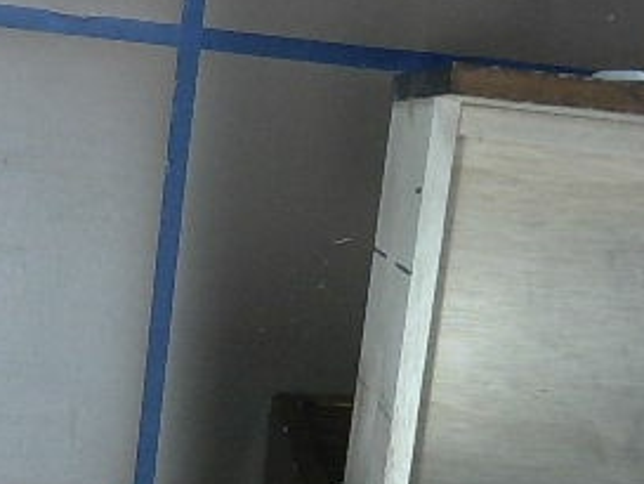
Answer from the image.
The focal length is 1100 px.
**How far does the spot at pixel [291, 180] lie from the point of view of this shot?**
51.5 centimetres

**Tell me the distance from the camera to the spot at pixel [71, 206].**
50.3 centimetres

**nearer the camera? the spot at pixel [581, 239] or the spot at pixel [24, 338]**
The spot at pixel [581, 239]

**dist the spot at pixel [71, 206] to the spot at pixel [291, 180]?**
10.2 centimetres

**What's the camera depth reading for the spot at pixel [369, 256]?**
52.6 centimetres

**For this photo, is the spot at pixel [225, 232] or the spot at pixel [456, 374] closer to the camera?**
The spot at pixel [456, 374]

